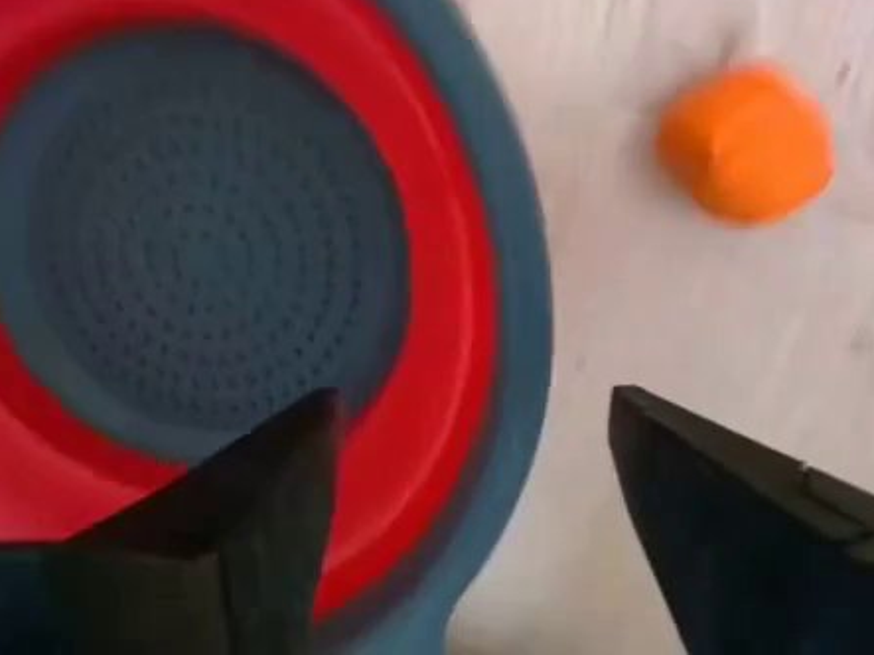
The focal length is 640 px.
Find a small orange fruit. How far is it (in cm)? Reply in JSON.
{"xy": [744, 131], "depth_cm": 14.6}
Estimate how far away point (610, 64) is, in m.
0.177
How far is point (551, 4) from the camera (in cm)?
17.5
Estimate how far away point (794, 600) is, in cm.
6.2
